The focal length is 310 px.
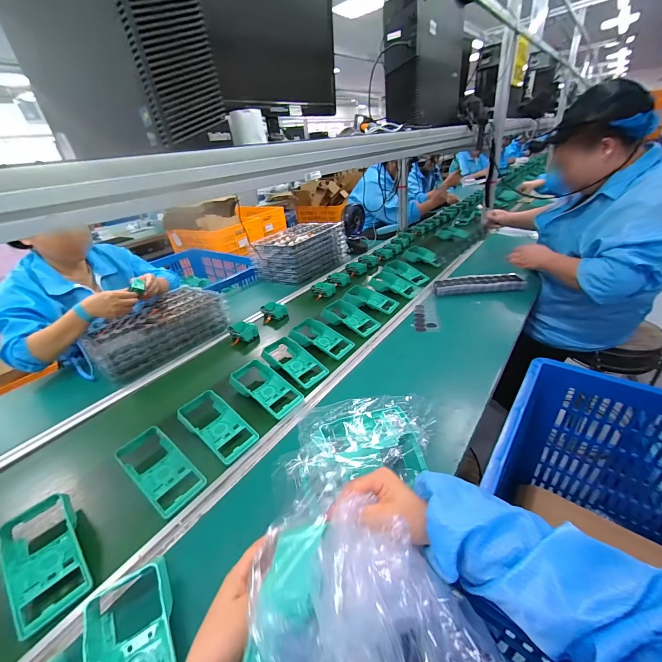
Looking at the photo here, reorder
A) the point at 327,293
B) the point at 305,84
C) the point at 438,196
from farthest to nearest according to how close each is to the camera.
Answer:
the point at 438,196 → the point at 327,293 → the point at 305,84

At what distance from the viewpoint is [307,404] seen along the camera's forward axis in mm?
682

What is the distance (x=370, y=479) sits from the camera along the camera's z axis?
0.34 metres

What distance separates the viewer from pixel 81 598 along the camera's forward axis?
412 mm

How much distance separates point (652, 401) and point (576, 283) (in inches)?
15.71

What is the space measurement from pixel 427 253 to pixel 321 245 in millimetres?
463

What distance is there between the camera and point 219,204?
2.34m

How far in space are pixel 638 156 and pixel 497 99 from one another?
0.74 m

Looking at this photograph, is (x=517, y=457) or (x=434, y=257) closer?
(x=517, y=457)

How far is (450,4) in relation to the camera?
3.340 feet

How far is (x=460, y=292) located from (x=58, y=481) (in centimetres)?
118.0

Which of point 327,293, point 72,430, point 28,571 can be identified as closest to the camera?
point 28,571

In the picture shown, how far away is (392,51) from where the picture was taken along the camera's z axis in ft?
2.92

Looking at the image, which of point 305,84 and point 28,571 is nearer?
point 28,571

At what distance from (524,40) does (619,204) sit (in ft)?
3.47

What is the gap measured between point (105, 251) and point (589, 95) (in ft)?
5.30

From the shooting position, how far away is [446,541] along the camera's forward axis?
0.956ft

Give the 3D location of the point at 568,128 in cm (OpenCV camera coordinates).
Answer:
(75.4, -64.0, 97.9)

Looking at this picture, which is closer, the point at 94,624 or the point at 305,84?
the point at 94,624

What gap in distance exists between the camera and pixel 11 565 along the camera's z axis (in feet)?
1.42

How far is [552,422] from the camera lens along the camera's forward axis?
69.1 cm

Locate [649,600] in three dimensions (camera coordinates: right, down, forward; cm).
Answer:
(25.5, 21.5, 24.7)

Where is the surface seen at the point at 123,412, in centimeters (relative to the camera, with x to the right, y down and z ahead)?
(-52.7, 20.7, 78.3)
